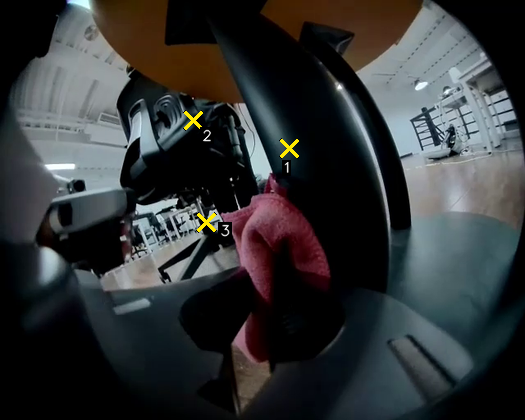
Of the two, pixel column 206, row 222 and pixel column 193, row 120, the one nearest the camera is pixel column 193, row 120.
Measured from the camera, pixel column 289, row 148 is 0.092 meters away.
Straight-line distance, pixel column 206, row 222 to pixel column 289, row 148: 0.587 meters.
